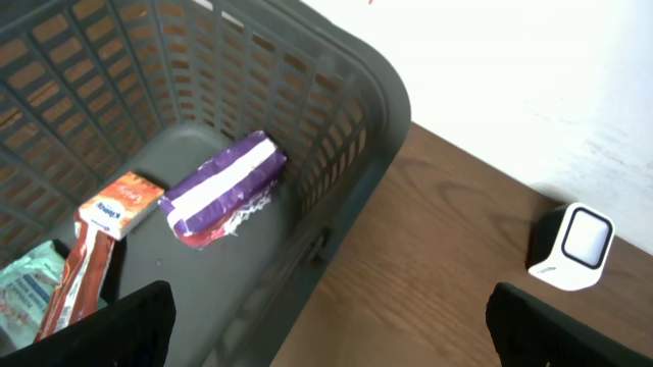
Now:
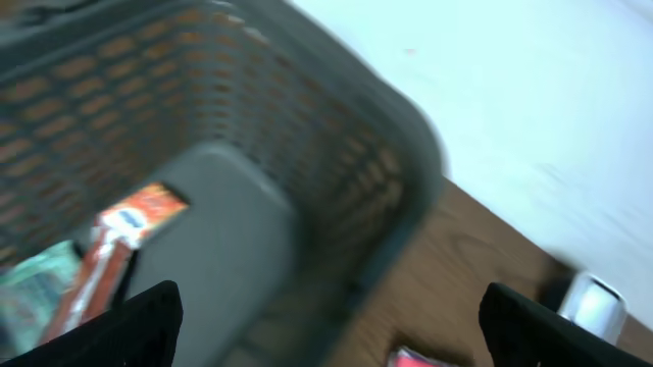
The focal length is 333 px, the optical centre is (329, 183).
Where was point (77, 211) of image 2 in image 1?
[53, 209]
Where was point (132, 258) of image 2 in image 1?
[115, 249]
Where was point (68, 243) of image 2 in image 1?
[51, 242]
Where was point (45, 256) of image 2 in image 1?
[30, 257]
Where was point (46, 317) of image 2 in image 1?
[40, 315]
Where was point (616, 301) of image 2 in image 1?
[606, 225]
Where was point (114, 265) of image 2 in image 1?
[100, 257]
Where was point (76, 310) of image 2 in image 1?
[68, 305]
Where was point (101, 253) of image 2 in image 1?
[84, 248]
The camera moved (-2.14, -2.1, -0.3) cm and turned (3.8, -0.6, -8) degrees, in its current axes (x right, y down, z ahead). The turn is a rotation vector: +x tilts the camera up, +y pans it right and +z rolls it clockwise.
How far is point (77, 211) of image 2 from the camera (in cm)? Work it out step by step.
In image 1: (53, 209)
Lens distortion: small
Without the rotation = (53, 209) rotated by (-3.8, 0.6, 8) degrees = (55, 193)
Parallax in x = 55 − 77 = -22 px
Pixels from centre = 55 − 329 = -274 px
Depth = (focal length × move right − pixels from centre × move ahead) ÷ parallax = (333 × (-2.14) − (-274) × (-0.3)) ÷ (-22) = (-712.62 − 82.2) ÷ (-22) = -794.82 ÷ (-22) = 36.1 cm
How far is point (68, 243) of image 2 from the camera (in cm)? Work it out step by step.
In image 1: (51, 242)
Lens distortion: small
Without the rotation = (51, 242) rotated by (-3.8, 0.6, 8) degrees = (47, 225)
Parallax in x = 47 − 68 = -21 px
Pixels from centre = 47 − 329 = -282 px
Depth = (focal length × move right − pixels from centre × move ahead) ÷ parallax = (333 × (-2.14) − (-282) × (-0.3)) ÷ (-21) = (-712.62 − 84.6) ÷ (-21) = -797.22 ÷ (-21) = 38.0 cm
